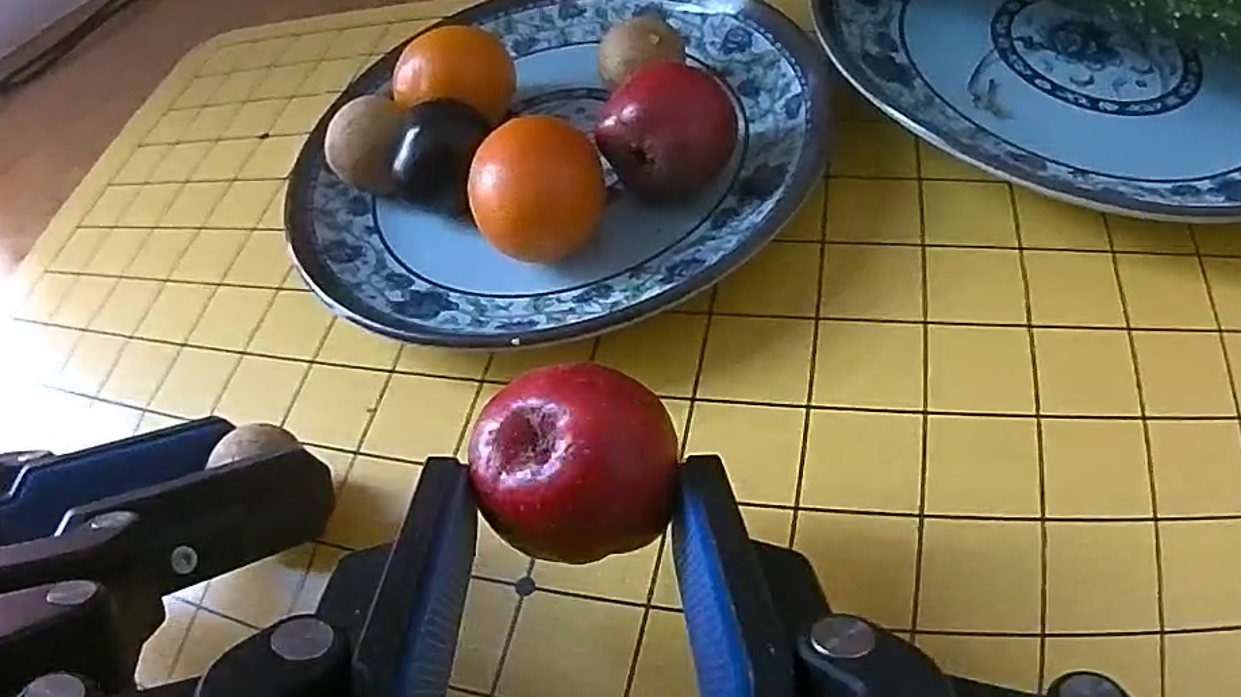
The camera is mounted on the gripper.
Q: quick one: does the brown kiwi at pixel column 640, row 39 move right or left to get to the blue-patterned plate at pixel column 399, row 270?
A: left
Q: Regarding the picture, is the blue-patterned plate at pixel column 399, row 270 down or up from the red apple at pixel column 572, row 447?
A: up
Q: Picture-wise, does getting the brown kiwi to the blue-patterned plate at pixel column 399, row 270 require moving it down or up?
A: down
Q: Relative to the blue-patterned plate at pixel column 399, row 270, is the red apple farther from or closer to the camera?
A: closer
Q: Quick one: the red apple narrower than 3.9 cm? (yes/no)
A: yes
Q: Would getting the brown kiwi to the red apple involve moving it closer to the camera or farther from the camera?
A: closer
